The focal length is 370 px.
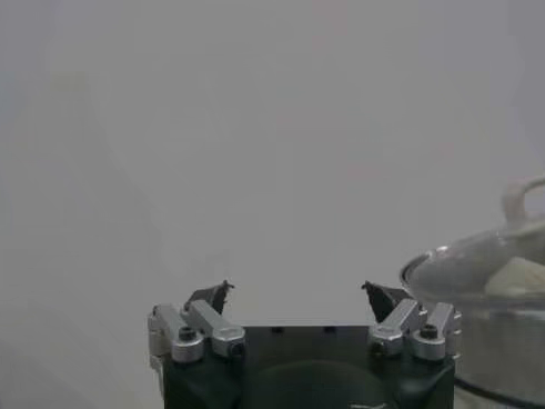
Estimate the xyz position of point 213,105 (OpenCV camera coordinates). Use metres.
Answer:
(-0.096, -0.162, 0.597)

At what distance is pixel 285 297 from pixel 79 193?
0.372m

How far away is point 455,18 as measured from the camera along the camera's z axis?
2.005 feet

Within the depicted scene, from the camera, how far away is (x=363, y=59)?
60.8cm

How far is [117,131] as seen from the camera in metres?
0.591

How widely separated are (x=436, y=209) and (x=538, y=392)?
0.428 meters

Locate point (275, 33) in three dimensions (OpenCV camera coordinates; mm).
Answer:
(6, -281, 603)

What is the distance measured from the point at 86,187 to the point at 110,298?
183 mm

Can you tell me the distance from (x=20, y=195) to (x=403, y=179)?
62.2 centimetres

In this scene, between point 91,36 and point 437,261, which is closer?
point 437,261

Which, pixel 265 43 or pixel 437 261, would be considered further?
pixel 265 43

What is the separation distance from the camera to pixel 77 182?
588 millimetres

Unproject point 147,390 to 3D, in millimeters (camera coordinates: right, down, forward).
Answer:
(-203, 301, 590)

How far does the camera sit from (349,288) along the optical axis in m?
0.598

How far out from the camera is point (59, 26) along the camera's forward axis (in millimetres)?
583

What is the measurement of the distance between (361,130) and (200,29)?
1.021 ft

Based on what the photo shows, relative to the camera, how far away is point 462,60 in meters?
0.610

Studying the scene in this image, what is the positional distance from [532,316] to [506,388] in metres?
0.050

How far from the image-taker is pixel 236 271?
59.6cm

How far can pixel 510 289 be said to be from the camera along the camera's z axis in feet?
1.164

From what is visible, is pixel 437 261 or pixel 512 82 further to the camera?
pixel 512 82
